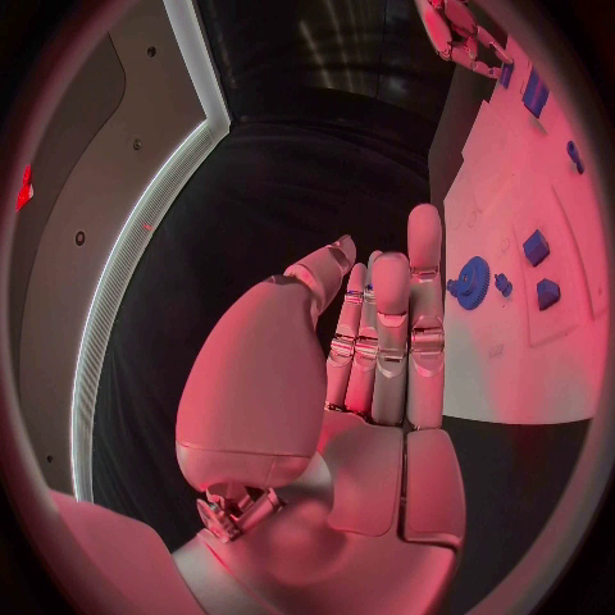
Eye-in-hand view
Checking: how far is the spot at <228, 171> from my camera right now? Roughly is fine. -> 1.04 m
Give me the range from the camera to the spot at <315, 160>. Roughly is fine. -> 0.92 m
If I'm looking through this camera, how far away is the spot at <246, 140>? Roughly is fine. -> 1.16 m
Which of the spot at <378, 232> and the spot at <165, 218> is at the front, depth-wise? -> The spot at <378, 232>
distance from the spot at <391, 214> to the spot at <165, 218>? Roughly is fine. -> 1.55 m
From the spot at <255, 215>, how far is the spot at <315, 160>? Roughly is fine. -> 0.47 m
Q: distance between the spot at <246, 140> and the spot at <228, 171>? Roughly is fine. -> 0.37 m
